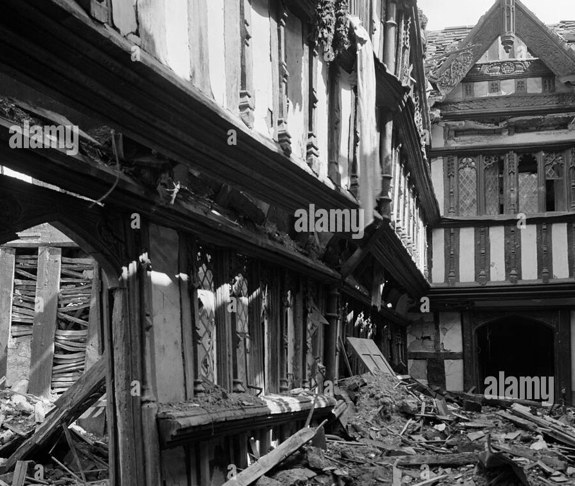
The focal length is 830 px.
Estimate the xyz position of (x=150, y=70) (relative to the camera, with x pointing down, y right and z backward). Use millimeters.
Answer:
(-936, -741, -4569)

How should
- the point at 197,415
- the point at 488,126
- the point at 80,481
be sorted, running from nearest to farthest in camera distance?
the point at 197,415 → the point at 80,481 → the point at 488,126

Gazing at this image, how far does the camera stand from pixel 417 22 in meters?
13.8

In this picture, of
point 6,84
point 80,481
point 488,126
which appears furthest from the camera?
point 488,126

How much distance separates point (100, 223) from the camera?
5.39 meters

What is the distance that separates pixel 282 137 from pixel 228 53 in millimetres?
1130

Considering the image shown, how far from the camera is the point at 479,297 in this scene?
18652 mm

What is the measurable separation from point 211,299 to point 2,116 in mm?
2945

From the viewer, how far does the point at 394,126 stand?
1306 cm

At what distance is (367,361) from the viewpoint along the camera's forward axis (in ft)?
38.7

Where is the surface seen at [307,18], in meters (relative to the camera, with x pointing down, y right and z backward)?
(-2.19, 0.19, -8.15)

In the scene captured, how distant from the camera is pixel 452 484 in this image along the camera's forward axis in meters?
6.70

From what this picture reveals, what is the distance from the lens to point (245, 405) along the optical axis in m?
6.99

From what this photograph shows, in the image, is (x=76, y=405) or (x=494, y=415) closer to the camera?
(x=76, y=405)

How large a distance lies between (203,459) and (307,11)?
427cm

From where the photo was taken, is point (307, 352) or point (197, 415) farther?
point (307, 352)

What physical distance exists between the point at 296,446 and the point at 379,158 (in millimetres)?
5599

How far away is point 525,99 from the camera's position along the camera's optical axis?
18801 millimetres

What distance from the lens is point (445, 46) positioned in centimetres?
2066

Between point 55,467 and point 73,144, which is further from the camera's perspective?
point 55,467

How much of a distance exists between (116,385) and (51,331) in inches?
198

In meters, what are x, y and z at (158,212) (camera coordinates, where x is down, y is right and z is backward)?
(-0.21, -0.89, -5.82)

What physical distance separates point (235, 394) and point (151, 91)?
3.16 meters
